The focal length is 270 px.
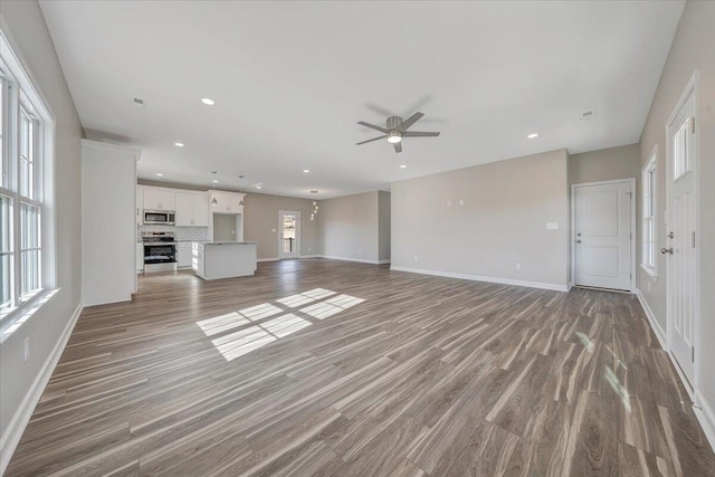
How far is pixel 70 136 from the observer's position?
315cm

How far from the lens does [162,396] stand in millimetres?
1835

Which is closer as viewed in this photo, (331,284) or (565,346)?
(565,346)

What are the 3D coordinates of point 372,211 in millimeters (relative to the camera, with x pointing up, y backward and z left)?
(974, -9781, -548)

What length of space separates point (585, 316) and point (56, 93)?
6.38m

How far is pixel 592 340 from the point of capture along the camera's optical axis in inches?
109

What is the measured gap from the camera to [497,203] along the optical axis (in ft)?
19.3

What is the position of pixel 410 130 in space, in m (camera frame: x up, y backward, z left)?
(1.70, -4.23, -0.83)

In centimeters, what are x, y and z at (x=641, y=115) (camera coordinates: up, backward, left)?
(168, -368, -388)

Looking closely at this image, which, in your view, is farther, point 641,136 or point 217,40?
point 641,136

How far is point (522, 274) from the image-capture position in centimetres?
555

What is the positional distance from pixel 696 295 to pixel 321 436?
8.15 ft

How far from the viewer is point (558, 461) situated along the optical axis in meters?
1.30

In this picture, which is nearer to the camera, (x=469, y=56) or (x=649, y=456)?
(x=649, y=456)

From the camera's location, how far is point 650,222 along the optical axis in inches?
150

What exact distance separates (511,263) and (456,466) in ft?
17.3

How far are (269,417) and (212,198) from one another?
8540 millimetres

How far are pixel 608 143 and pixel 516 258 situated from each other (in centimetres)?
254

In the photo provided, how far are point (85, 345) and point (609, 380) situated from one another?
459cm

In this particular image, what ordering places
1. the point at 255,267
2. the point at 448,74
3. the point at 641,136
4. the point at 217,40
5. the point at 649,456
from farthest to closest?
the point at 255,267, the point at 641,136, the point at 448,74, the point at 217,40, the point at 649,456

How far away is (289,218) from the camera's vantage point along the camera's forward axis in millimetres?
11422

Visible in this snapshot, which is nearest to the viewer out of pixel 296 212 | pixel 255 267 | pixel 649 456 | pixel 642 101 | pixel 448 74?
pixel 649 456

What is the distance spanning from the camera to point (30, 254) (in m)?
2.07
